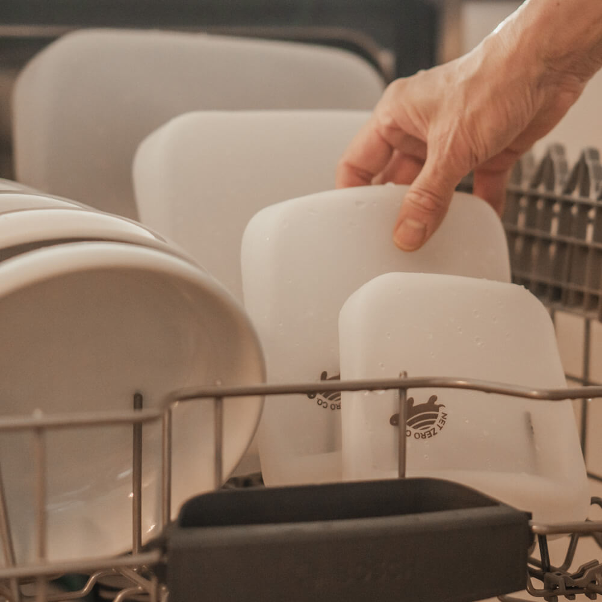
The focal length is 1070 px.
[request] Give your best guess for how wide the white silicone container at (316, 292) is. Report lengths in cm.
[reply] It's about 15.0 cm across.
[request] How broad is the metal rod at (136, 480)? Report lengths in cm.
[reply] Maybe 0.5 cm.
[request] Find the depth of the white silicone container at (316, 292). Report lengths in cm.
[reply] Depth: 60.4 cm.
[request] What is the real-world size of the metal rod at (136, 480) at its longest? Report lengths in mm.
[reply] Somewhere around 79 mm.
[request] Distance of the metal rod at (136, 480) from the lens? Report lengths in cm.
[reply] 53.0 cm or so.
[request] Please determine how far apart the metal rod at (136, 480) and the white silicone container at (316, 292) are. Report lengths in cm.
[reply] Close to 15.0 cm.
